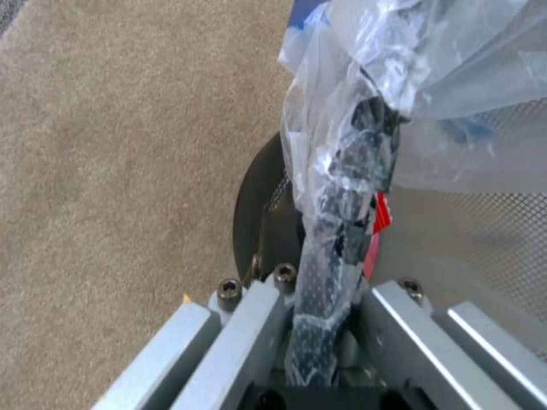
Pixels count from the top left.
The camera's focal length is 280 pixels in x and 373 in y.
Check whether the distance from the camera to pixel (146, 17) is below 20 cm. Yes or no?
No.
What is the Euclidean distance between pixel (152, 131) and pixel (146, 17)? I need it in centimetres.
Approximately 13.1 cm.
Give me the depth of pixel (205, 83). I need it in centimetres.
Its depth is about 39.3 cm.
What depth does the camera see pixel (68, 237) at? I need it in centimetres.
It's about 34.0 cm away.
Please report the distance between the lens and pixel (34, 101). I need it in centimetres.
Estimated at 35.9 cm.
